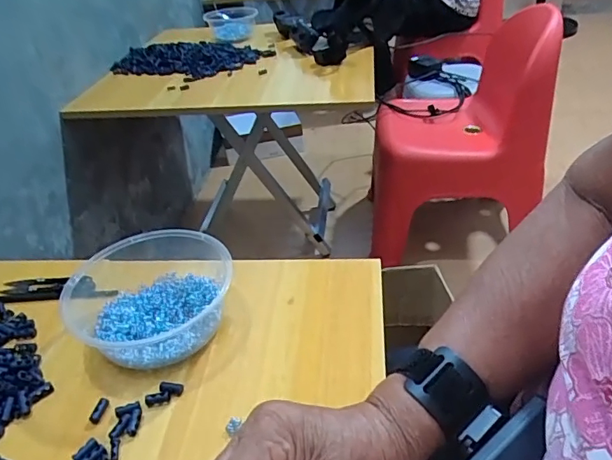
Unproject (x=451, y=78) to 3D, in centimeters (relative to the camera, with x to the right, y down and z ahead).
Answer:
(42.4, -44.1, 143.8)

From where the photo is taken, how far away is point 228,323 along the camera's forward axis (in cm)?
45.9

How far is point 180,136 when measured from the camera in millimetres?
1482

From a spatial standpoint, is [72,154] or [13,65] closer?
[13,65]

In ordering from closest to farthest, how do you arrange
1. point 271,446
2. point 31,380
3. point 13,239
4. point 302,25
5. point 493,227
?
1. point 271,446
2. point 31,380
3. point 13,239
4. point 302,25
5. point 493,227

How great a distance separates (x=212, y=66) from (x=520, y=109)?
2.151ft

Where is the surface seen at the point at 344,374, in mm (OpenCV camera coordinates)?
(31, 115, 392)

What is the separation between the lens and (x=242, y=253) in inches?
56.05

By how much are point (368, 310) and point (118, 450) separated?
0.23 m

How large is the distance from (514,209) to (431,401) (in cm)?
101.8

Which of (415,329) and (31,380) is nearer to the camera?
(31,380)

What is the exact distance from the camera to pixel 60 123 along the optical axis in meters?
0.93

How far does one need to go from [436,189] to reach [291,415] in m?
0.95

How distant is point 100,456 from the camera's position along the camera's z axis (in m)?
0.35

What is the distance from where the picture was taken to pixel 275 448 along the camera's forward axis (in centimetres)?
24.6

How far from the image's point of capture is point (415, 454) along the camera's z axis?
0.27 m

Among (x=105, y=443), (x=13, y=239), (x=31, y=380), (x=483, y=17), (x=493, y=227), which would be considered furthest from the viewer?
(x=483, y=17)

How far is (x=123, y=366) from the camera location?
1.347 feet

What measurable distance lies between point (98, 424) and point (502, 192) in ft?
3.33

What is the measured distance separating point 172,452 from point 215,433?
0.107 feet

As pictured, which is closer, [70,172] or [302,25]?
[70,172]

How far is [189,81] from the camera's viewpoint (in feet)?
3.26

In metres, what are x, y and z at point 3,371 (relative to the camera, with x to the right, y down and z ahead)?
(-0.252, 0.118, 0.411)
